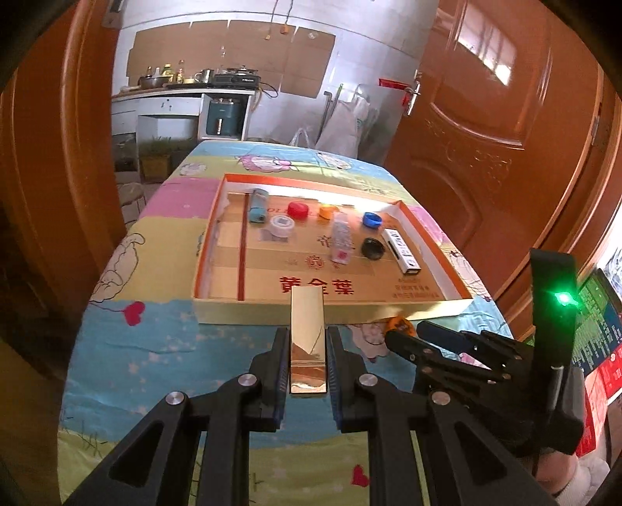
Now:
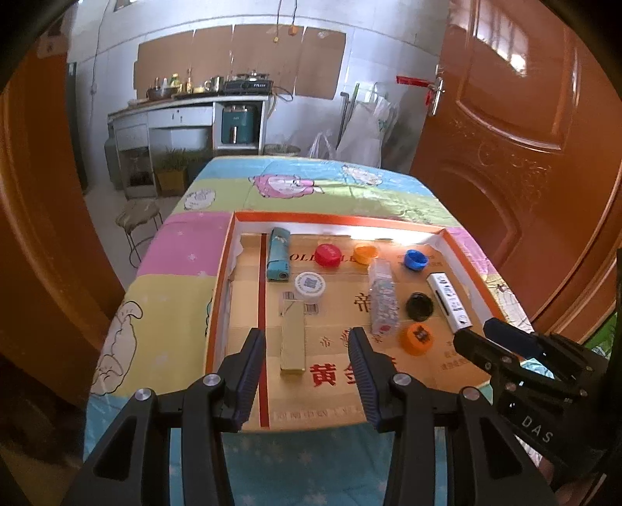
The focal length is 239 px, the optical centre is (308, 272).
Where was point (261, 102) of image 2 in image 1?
[248, 96]
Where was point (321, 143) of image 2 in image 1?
[301, 137]
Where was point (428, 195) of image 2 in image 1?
[393, 181]
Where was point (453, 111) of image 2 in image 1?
[426, 111]
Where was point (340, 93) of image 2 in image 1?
[324, 93]
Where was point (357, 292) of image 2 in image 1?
[321, 234]
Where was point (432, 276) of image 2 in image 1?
[385, 231]
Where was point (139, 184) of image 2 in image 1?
[123, 170]
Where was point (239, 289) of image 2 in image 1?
[226, 226]
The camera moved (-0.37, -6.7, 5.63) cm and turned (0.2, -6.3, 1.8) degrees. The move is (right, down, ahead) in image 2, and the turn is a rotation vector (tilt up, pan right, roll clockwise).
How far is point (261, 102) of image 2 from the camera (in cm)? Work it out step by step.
In image 1: (248, 96)
Lens distortion: too large to triangulate
Estimated depth ≈ 122.0 cm
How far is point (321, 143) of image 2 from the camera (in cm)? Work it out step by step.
In image 1: (301, 137)
Lens distortion: too large to triangulate
Estimated depth ≈ 114.6 cm
